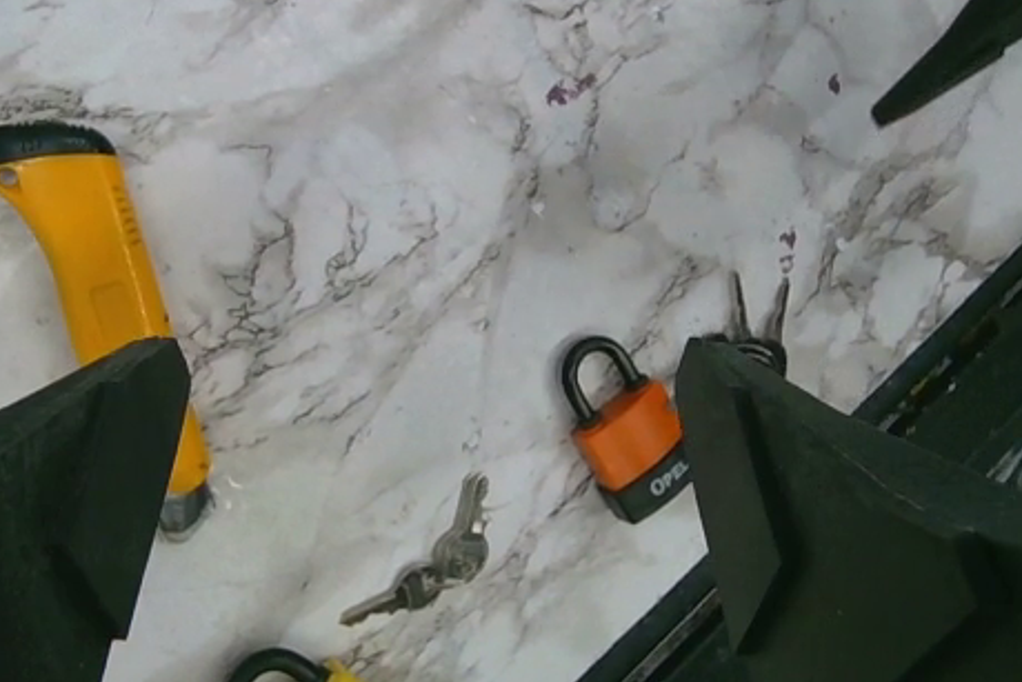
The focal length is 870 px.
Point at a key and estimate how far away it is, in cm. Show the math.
Pixel: (414, 592)
Endpoints: (343, 623), (439, 576)
Size in the image = √((439 - 343)² + (623 - 576)²) = 107 px
True size ≈ 3.9 cm
Depth = focal length · true size / size in the image = 870 · 3.9 / 107 = 31.7 cm
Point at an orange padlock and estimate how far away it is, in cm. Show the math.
Pixel: (632, 440)
Endpoints: (580, 339), (665, 503)
Size in the image = √((665 - 580)² + (503 - 339)²) = 185 px
True size ≈ 7.4 cm
Depth = focal length · true size / size in the image = 870 · 7.4 / 185 = 34.8 cm
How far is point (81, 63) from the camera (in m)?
0.28
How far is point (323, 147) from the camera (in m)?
0.32
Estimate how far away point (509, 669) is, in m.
0.35
